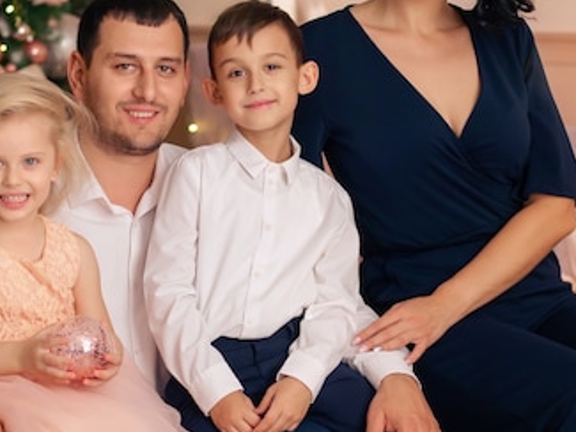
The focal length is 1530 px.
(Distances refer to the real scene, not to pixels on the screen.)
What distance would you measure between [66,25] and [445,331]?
1.83 meters

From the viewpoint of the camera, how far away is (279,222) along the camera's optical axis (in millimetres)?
2580

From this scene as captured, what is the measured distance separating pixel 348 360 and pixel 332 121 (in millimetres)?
451

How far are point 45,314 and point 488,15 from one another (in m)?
1.03

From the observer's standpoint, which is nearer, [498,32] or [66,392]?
[66,392]

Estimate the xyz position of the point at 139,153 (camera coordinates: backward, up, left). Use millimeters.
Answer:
(-2679, 111, 262)

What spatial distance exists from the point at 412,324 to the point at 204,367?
411mm

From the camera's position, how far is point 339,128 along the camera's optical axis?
276cm

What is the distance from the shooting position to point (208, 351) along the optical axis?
2.41 metres

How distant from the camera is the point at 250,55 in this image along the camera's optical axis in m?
2.54

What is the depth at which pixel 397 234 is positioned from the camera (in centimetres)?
276

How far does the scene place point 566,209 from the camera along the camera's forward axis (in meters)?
2.81

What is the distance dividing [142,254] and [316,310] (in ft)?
1.11

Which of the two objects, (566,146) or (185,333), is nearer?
(185,333)

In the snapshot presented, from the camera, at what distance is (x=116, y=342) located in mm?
2324

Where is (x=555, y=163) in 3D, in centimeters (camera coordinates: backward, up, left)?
(-281, 10, -49)

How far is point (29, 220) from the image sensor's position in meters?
2.48

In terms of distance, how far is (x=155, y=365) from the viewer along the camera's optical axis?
2.64 m

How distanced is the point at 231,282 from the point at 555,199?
659mm

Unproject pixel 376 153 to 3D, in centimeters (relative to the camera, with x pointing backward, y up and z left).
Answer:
(-274, 11, -16)

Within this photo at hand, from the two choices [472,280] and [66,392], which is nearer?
[66,392]
